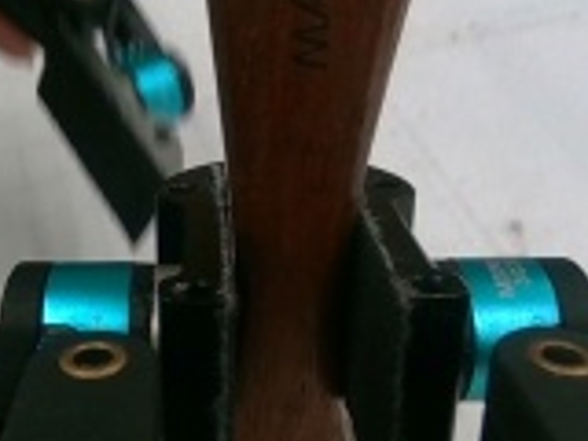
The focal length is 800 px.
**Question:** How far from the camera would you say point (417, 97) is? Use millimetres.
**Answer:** Depth: 335 mm.

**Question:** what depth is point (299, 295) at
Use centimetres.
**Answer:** Maybe 9.0 cm.

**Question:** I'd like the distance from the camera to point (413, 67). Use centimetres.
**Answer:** Maybe 35.0 cm.

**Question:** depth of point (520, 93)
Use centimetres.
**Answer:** About 33.8 cm from the camera.

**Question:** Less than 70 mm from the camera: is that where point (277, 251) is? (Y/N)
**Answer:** N.

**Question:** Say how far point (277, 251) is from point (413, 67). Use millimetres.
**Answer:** The distance is about 276 mm.

